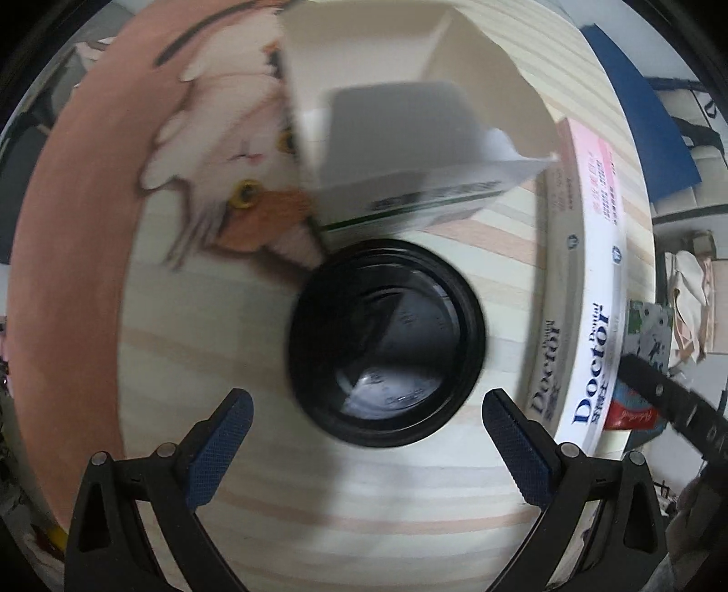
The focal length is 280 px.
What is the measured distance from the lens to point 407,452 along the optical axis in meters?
0.168

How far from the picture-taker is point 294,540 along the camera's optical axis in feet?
0.523

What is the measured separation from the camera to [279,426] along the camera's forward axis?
16.1 cm

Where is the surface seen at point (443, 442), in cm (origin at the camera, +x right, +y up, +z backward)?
(4.9, -8.8, -17.0)

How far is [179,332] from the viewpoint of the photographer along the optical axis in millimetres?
154

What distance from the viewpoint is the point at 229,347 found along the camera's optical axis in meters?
0.158

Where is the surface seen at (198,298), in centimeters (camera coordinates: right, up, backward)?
(-10.9, 0.8, -15.6)

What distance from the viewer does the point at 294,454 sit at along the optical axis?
162 millimetres

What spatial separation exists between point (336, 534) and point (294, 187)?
0.246m

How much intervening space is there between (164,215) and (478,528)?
347mm

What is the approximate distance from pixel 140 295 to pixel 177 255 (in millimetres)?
43

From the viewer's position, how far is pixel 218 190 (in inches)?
6.20

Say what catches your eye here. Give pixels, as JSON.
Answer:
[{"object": "black lid", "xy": [387, 337]}]

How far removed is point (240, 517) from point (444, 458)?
162 millimetres

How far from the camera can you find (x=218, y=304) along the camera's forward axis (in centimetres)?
15.8

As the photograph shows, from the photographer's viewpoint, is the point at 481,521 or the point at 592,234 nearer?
the point at 592,234
